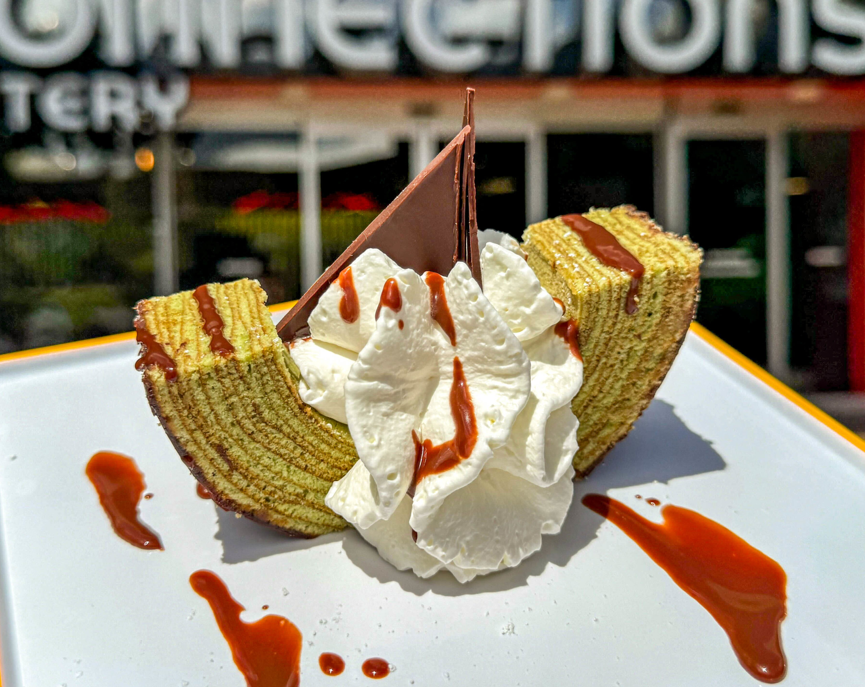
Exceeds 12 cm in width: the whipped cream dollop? No
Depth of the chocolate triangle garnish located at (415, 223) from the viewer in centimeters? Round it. 20 cm
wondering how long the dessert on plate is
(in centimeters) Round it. 13 cm
